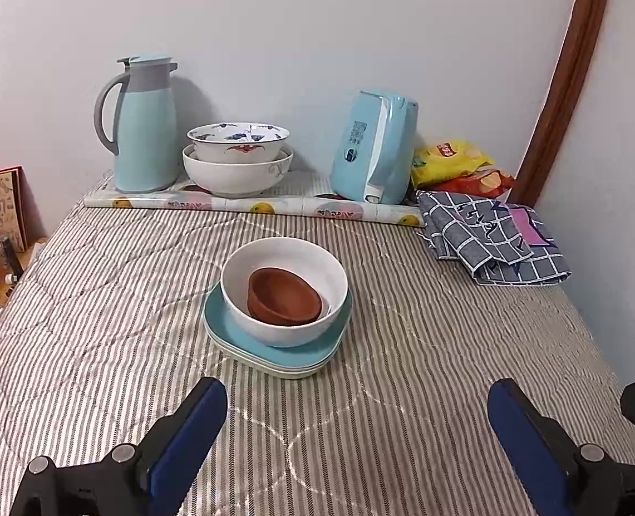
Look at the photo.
estimated depth of the teal plates at 274,351:
30.5 cm.
the table at 363,457 distance from the white bowl at 286,252:
21.9 cm.
sensor-to-kettle at 374,144 distance:
53.8 cm.
front-most of the white bowl at 286,252, the table at 363,457:
The table.
the jug at 143,122 farther than the spot at pixel 116,436 by:
25.1 cm.
which farther the spot at pixel 189,202 vs the spot at pixel 416,490:
The spot at pixel 189,202.
camera distance difference the spot at pixel 505,10 vs the spot at pixel 542,382:
17.0 cm.
